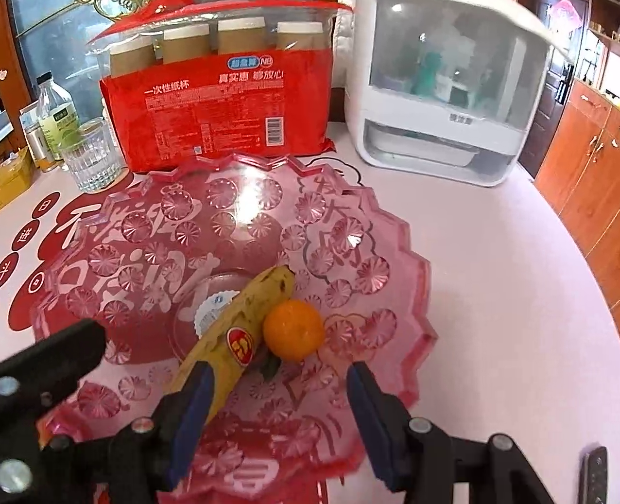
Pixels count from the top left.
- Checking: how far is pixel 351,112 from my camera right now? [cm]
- About 37.7 cm
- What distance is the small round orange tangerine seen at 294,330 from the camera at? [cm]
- About 17.9 cm
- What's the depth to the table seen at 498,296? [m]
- About 0.260 m
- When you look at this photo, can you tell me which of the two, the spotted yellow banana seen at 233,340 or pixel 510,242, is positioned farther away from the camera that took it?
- Pixel 510,242
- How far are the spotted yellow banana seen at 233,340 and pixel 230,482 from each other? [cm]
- About 9.0 cm
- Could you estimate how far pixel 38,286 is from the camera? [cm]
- About 23.1 cm
